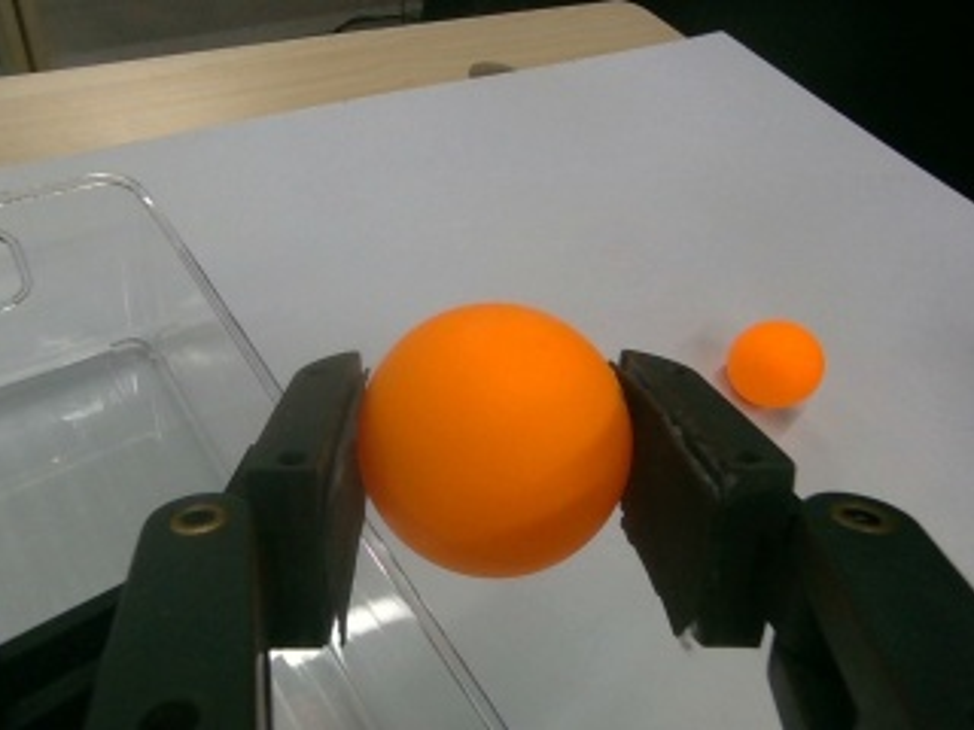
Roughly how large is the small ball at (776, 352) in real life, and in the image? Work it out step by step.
Actual size ≈ 3.9 cm
Opposite edges: (776, 320), (776, 409)
Size in pixels = 409 - 320 = 89 px
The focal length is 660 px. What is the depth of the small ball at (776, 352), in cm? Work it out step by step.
Depth = focal length * actual size / size in pixels = 660 * 3.9 / 89 = 28.9 cm
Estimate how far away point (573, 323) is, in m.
0.313
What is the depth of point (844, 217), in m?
0.434
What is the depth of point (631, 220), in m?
0.375
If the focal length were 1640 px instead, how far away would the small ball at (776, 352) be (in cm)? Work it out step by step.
Depth = focal length * actual size / size in pixels = 1640 * 3.9 / 89 = 71.9 cm
